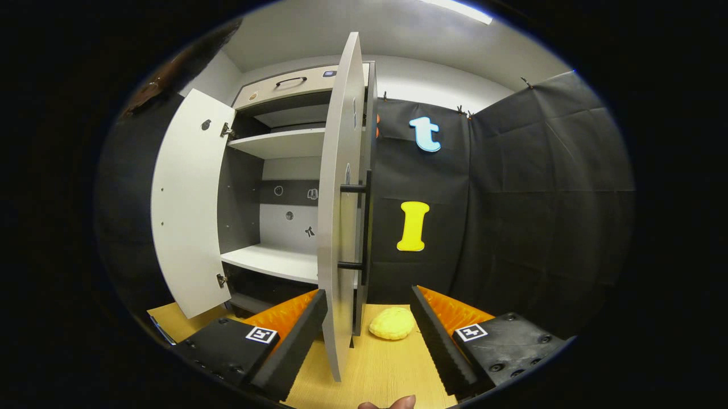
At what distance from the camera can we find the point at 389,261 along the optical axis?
98.8 centimetres

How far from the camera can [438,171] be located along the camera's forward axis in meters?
1.005

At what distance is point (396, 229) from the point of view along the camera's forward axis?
0.989 meters

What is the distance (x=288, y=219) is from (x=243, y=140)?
0.425 metres

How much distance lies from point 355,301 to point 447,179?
926 millimetres

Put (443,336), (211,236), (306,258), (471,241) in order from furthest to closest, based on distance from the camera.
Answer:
1. (471,241)
2. (306,258)
3. (211,236)
4. (443,336)

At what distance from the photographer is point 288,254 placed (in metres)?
0.654

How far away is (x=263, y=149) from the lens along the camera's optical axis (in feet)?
1.901

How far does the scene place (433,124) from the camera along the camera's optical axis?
3.296 feet

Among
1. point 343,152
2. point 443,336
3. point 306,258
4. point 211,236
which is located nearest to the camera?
point 443,336

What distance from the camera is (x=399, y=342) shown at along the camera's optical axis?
0.483 m

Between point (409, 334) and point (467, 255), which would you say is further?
point (467, 255)

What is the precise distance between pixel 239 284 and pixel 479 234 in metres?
1.247

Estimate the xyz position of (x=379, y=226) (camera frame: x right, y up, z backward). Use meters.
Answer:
(0.082, -0.107, -0.985)

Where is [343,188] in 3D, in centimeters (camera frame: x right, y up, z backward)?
(-2.3, 2.6, -19.6)

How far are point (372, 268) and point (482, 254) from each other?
648 mm

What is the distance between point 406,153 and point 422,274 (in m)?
0.823

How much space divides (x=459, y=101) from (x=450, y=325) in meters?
1.625

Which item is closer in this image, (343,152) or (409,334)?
(343,152)

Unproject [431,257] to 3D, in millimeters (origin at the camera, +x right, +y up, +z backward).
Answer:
(400, -330, -1004)

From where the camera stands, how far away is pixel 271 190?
2.440 feet

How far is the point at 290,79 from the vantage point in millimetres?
422
